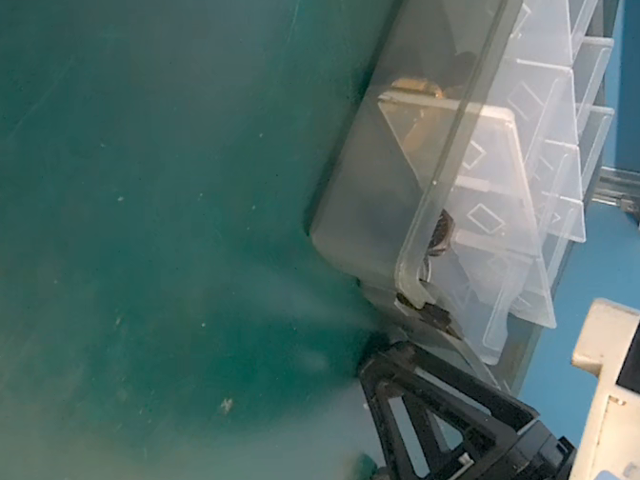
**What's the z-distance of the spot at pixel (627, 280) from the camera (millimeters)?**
806 millimeters

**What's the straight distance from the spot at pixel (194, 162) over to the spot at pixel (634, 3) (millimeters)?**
528 millimeters

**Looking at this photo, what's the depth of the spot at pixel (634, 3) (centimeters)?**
58 centimeters

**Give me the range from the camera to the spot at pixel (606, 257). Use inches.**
32 inches

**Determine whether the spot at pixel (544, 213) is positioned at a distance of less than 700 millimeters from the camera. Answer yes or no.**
Yes

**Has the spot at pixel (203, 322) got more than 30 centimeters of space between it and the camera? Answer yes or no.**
No

